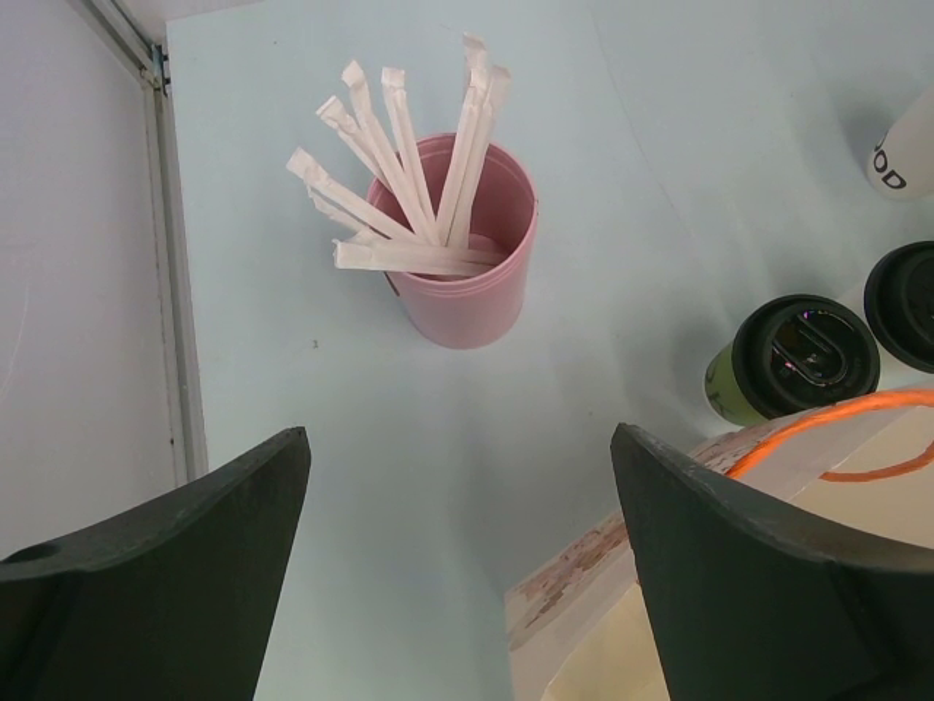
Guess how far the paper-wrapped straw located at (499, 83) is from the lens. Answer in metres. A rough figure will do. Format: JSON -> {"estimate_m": 0.32}
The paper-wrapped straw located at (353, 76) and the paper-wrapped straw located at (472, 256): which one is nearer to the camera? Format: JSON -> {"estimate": "paper-wrapped straw located at (353, 76)"}
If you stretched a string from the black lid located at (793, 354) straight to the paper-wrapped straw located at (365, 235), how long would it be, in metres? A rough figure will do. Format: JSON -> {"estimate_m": 0.28}
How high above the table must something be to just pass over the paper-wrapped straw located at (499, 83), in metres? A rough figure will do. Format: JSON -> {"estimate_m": 0.20}
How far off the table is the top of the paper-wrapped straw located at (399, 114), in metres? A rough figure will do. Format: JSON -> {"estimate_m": 0.19}
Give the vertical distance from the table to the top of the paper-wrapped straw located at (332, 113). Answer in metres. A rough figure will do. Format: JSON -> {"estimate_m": 0.20}
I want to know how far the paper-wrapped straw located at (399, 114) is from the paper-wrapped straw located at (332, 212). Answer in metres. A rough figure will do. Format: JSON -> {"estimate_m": 0.07}
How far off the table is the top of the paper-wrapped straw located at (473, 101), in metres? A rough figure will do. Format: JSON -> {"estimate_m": 0.19}
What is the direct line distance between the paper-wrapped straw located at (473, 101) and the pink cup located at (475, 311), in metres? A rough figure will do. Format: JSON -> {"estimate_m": 0.14}
